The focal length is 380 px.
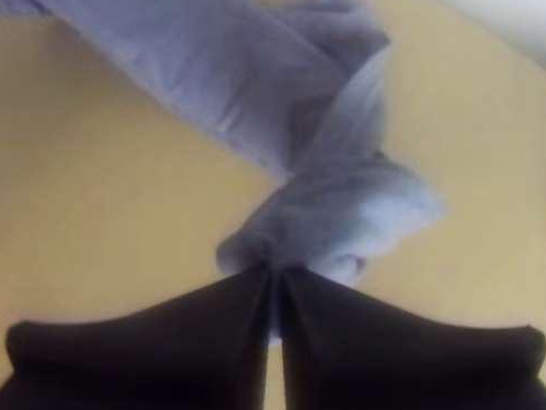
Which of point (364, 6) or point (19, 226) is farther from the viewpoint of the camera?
point (364, 6)

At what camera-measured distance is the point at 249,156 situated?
25.3cm

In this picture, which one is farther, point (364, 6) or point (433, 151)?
point (364, 6)

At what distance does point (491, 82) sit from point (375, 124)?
14.1 centimetres

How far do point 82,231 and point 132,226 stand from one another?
0.125ft

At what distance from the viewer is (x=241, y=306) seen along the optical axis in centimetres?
6.9

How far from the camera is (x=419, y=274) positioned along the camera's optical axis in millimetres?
227

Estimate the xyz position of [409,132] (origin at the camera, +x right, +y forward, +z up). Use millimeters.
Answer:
(104, 273, 54)

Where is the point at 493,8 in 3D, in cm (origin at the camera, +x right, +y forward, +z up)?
(30.3, 40.6, 26.3)

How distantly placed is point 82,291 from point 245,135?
0.152 m

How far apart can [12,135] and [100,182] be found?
0.114 m

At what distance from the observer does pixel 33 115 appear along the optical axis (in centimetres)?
28.2

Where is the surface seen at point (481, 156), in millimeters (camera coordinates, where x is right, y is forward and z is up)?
(163, 264, 35)

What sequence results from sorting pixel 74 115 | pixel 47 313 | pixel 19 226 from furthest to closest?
pixel 74 115 > pixel 19 226 > pixel 47 313

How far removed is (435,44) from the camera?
1.039 feet

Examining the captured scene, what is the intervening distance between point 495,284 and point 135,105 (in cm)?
29.8

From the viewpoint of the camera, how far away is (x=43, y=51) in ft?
1.046

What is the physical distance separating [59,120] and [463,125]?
0.336m

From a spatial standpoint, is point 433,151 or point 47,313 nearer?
point 47,313

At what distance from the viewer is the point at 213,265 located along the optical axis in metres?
0.231

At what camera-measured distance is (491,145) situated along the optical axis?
10.59 inches

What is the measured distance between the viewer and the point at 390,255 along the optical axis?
233 mm

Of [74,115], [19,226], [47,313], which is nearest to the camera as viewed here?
[47,313]
